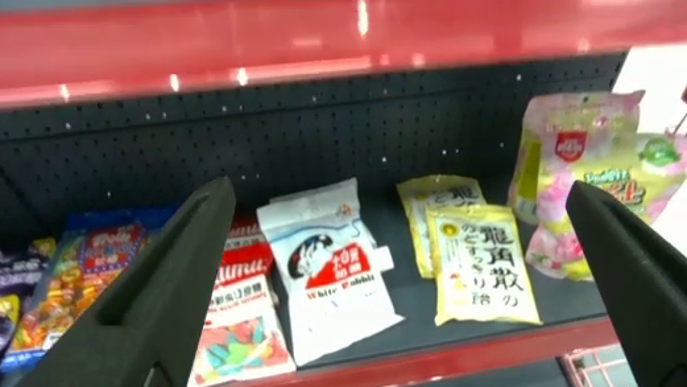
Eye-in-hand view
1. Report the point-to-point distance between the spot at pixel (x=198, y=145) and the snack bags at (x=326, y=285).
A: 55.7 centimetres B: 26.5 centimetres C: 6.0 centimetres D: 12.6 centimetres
B: 26.5 centimetres
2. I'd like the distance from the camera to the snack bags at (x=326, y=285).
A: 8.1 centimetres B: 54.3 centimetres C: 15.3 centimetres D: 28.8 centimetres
B: 54.3 centimetres
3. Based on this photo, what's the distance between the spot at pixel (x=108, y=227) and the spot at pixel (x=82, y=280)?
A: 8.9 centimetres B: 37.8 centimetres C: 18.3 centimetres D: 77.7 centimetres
A: 8.9 centimetres
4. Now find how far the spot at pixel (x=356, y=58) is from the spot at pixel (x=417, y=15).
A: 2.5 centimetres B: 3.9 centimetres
B: 3.9 centimetres
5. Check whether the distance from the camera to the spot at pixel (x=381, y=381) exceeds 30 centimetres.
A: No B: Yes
B: Yes
